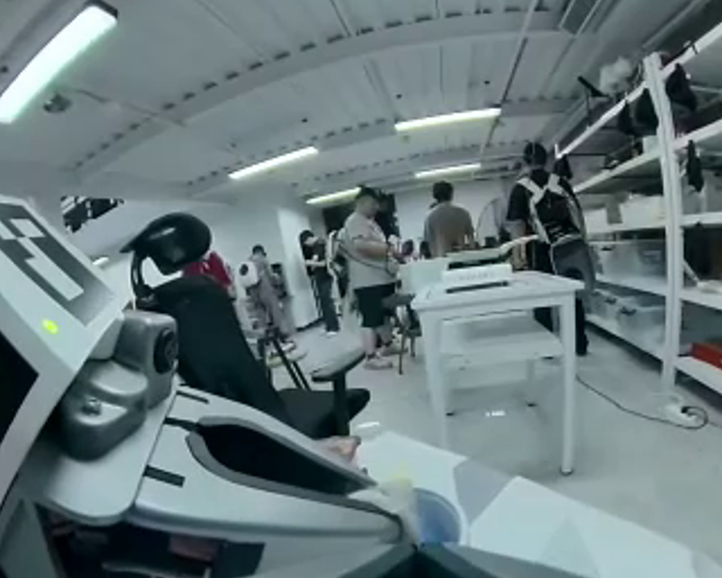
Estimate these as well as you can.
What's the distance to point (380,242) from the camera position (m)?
3.11
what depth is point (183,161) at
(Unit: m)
4.64
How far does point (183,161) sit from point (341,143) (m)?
2.16
